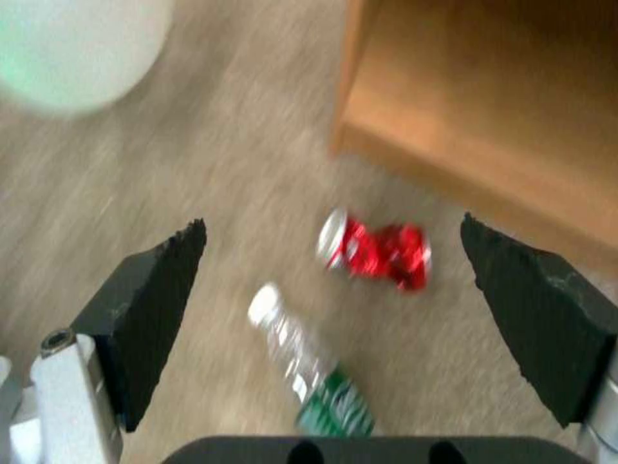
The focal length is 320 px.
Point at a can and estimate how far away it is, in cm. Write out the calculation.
Position in the image: (376, 247)
Endpoints: (321, 231), (430, 264)
Span in pixels = √((430 - 321)² + (264 - 231)²) = 114 px
Actual span ≈ 14.3 cm
Distance from the camera = focal length × actual span / span in pixels = 320 × 14.3 / 114 = 40.1 cm
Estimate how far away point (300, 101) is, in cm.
45.3
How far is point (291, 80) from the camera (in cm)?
46.1
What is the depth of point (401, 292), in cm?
39.4
